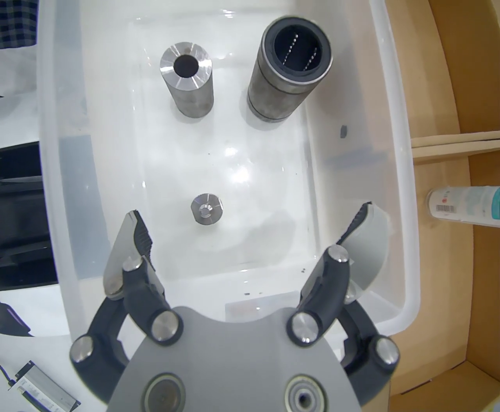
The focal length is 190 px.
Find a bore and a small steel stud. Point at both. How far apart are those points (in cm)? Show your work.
Bore: at (186, 66), depth ≈ 13.7 cm
Small steel stud: at (207, 208), depth ≈ 13.8 cm
Offset across the image ≈ 10.9 cm
Depth offset = 13.8 - 13.7 = 0.1 cm
Distance = √(offset across the image² + depth offset²) = √(10.9² + 0.1²) = 10.9 cm
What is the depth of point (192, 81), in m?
0.134
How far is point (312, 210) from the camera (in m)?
0.200
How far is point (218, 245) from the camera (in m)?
0.191
